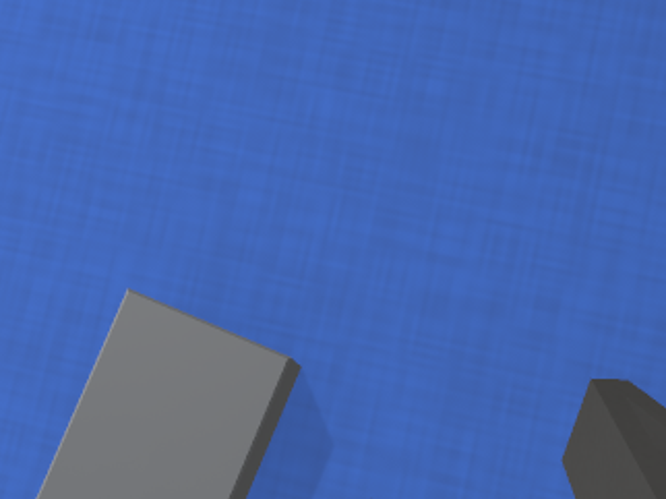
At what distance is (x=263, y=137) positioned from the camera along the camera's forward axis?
334mm

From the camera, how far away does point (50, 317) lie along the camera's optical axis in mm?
323

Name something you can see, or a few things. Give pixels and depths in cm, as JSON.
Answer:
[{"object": "box", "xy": [168, 433], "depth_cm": 22.8}]

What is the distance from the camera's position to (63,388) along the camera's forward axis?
1.044 ft

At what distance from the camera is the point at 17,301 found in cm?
32.4

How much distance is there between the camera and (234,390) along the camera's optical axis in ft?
0.754

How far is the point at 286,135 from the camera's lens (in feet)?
1.097

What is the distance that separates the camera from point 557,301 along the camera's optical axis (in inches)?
12.80

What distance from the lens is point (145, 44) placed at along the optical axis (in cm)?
34.0

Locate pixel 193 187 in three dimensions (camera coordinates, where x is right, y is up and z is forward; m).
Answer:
(-0.054, 0.024, 0.331)

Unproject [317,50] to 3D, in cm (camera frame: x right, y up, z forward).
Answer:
(-0.7, 7.6, 34.0)
